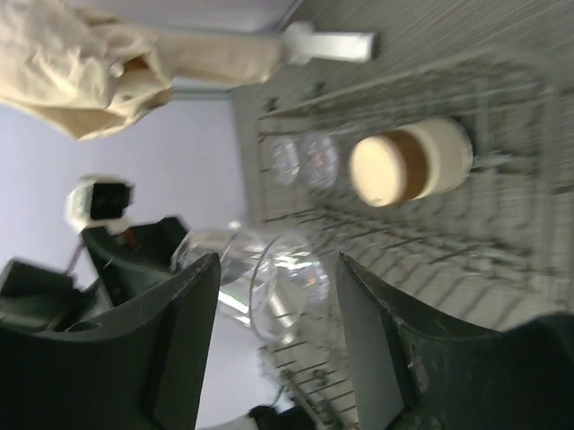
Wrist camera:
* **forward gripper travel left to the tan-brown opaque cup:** 14.8 cm
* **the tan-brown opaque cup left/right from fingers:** 11.8 cm right
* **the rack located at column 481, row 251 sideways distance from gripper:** 19.3 cm right
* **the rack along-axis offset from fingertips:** 11.0 cm
